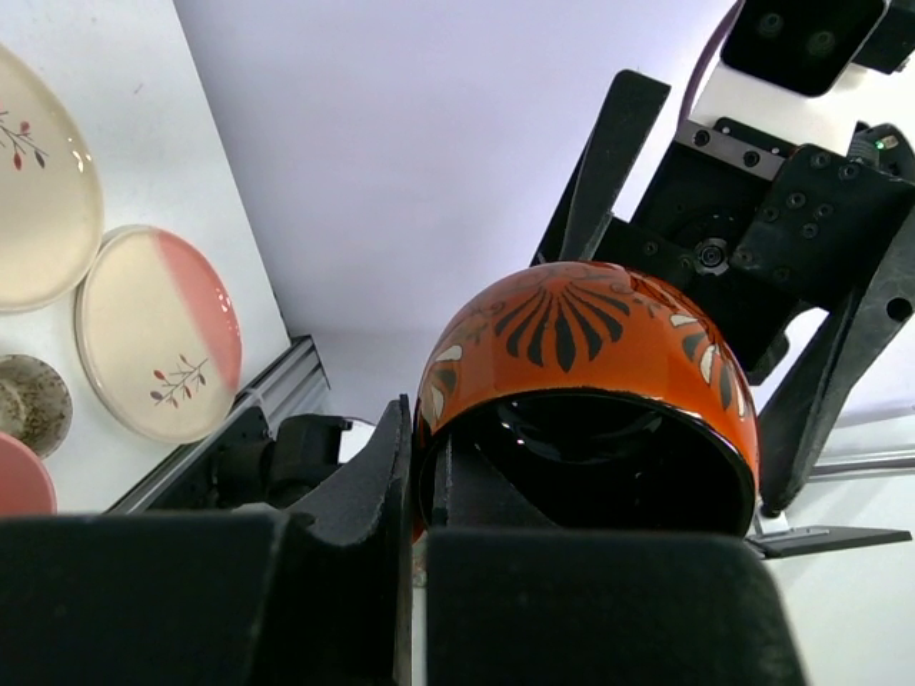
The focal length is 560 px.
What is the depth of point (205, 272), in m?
0.609
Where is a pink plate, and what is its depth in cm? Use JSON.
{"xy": [26, 489], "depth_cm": 27.3}
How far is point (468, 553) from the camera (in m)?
0.032
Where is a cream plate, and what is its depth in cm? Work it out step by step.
Pixel: (157, 325)
Endpoints: (158, 229), (158, 439)
Span in the image = 439 - 229 = 210 px
True span ~ 20.6 cm
Depth = focal length * true span / span in the image = 560 * 20.6 / 210 = 54.9 cm
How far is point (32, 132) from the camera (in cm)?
43.4
